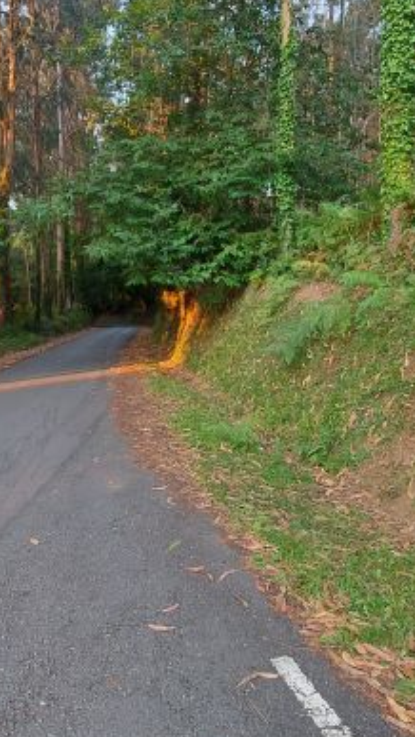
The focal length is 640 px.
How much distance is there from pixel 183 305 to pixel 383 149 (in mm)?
10045

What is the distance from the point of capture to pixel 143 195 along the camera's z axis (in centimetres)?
1326

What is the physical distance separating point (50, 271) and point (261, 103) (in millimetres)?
26203

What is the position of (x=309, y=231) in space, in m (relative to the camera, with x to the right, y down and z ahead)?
(1.71, -2.33, 10.59)

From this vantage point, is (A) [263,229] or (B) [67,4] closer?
(A) [263,229]

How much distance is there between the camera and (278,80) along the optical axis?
12323 mm

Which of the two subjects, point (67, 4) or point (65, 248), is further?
point (65, 248)

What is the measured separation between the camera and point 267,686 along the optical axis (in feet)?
9.51

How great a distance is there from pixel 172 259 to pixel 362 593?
32.9 ft

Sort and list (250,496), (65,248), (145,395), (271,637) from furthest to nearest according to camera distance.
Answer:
(65,248), (145,395), (250,496), (271,637)

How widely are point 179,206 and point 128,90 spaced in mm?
4730

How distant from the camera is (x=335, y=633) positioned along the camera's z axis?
132 inches

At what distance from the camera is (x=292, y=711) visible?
274 cm

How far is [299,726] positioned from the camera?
2646 mm

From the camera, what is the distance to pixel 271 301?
33.3ft

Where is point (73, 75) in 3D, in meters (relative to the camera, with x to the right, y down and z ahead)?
(-6.28, -13.74, 28.65)

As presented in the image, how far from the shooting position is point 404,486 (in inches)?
204

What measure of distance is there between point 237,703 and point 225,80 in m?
15.2

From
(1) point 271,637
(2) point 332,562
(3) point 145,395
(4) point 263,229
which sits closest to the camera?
(1) point 271,637

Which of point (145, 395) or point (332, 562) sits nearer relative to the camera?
point (332, 562)

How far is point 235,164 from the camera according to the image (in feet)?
40.8

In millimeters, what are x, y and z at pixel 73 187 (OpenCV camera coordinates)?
(-2924, -3960, 13557)

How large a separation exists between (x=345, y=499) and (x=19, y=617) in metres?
2.88
